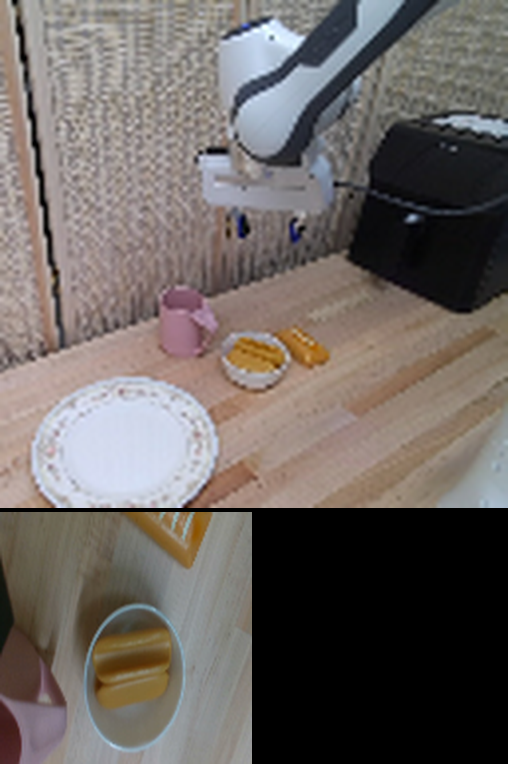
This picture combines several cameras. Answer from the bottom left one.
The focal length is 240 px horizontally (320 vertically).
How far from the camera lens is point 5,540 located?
0.22 metres

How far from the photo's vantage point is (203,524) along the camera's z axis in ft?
0.70

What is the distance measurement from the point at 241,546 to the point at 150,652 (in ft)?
0.40

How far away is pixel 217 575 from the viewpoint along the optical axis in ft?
0.82

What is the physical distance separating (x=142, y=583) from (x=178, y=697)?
0.297 feet

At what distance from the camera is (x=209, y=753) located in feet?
0.96

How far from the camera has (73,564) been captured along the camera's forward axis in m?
0.23

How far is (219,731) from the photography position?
28.7 centimetres

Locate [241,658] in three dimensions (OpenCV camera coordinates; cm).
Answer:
(12.6, 1.8, 27.0)

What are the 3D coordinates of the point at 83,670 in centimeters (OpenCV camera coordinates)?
(-4.5, 2.6, 25.6)

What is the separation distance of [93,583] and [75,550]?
0.093 ft

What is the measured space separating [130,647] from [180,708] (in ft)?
0.31

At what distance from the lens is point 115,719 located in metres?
0.24

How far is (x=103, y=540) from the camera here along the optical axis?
231 mm

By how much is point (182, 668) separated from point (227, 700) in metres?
0.09

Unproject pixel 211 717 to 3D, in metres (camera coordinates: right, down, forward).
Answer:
(0.098, 0.069, 0.283)

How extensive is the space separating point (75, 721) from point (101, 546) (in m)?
0.14

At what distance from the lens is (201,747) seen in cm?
29.0
